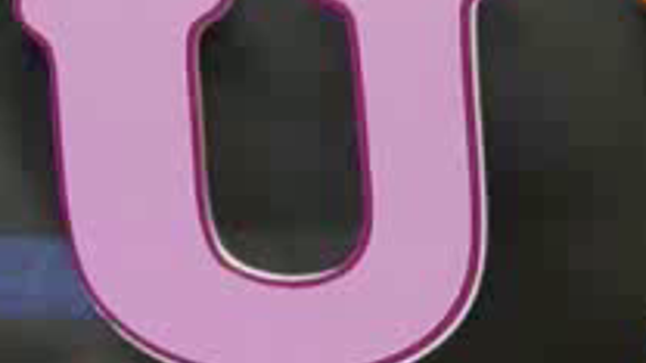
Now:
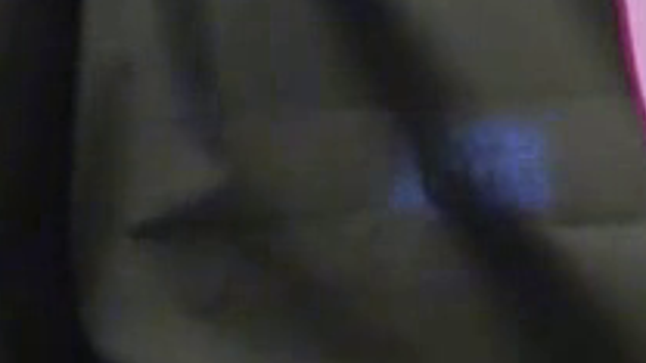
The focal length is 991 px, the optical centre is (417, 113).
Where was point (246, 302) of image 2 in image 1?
out of view
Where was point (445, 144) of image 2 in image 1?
out of view
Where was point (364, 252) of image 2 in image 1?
out of view
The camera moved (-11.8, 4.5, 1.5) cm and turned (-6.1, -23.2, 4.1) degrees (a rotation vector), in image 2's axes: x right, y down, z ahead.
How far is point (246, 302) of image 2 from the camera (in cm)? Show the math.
In image 1: out of view, so can't triangulate
Depth ≈ 73.6 cm
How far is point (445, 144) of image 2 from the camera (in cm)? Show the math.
In image 1: out of view, so can't triangulate
Depth ≈ 71.0 cm
